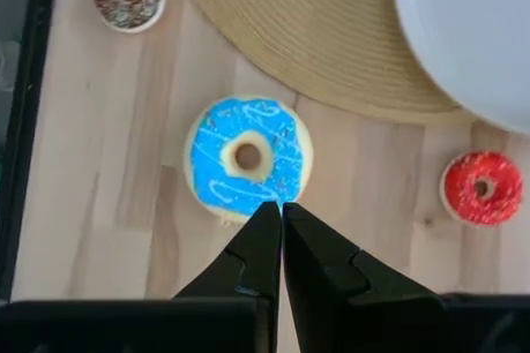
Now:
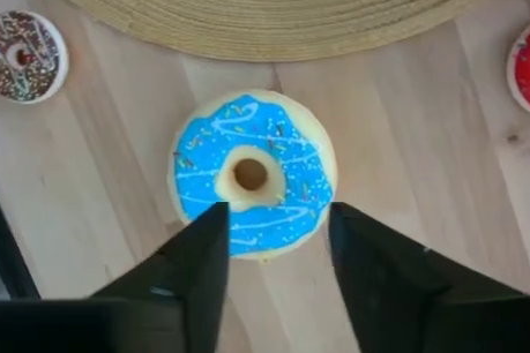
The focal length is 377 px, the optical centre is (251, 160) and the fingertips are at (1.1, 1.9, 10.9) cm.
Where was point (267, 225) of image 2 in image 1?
[244, 193]
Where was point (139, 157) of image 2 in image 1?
[171, 103]
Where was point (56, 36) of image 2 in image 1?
out of view
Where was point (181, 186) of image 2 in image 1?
[199, 137]
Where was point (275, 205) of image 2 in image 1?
[256, 182]
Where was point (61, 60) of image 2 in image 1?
[157, 13]
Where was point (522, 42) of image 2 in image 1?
[458, 158]
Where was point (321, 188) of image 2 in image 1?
[293, 186]
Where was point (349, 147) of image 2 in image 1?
[320, 175]
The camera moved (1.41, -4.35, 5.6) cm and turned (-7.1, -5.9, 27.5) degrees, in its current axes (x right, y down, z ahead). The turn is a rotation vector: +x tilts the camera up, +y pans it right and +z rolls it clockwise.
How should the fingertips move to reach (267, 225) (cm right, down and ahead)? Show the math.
Same point in image 1: (244, 193)
Lens distortion: small
With the camera's turn undone = (244, 193) rotated by (7.1, 5.9, -27.5) degrees = (286, 138)
Disparity in y = 138 - 225 = -87 px
Pixels from centre = 138 - 160 = -22 px
Depth = (focal length × move down - pixels from centre × move ahead) / disparity = (377 × (-4.35) - (-22) × 5.6) / (-87) = (-1639.95 - (-123.2)) / (-87) = -1516.75 / (-87) = 17.4 cm
Right of the camera = (x - centre x) × depth / focal length = (267 - 251) × 17.4 / 377 = 0.7 cm
Down from the camera = (y - centre y) × depth / focal length = (225 - 160) × 17.4 / 377 = 3.0 cm
Offset = (right, down, depth) - fingertips = (0.7, 3.0, 17.4) - (1.1, 1.9, 10.9) = (-0.4, 1.1, 6.5) cm
Between the fingers? no
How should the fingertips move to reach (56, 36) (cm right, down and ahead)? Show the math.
Same point in image 1: out of view, so can't triangulate
Estimated depth ≈ 19.7 cm
Right of the camera ≈ -10.3 cm
Down from the camera ≈ -6.6 cm
Offset = (right, down, depth) - fingertips = (-10.3, -6.6, 19.7) - (1.1, 1.9, 10.9) = (-11.4, -8.5, 8.8) cm
Between the fingers? no
